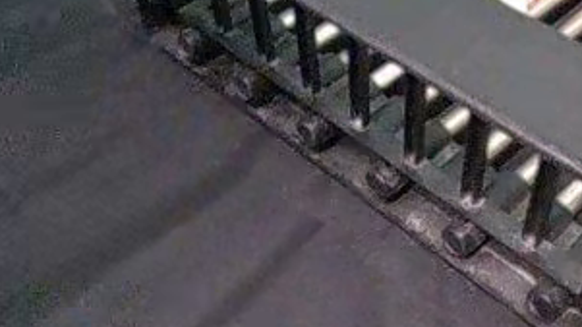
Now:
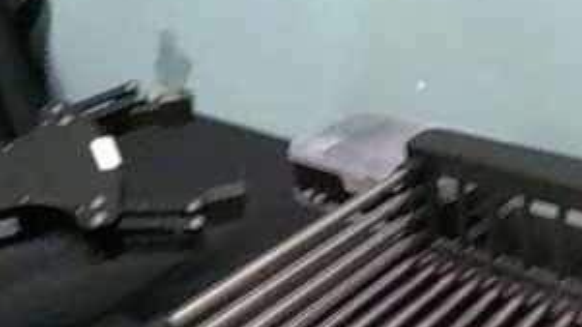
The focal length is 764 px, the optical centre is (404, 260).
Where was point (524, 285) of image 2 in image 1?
out of view
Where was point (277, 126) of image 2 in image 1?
out of view
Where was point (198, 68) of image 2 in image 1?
out of view
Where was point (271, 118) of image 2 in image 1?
out of view
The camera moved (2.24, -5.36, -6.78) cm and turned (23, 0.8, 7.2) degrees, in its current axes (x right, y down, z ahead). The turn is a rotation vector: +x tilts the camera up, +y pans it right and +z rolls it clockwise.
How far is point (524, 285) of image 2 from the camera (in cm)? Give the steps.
In image 1: out of view, so can't triangulate
Depth by eye ~ 45.3 cm
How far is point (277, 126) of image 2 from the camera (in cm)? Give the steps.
In image 1: out of view, so can't triangulate
Depth by eye ~ 73.5 cm
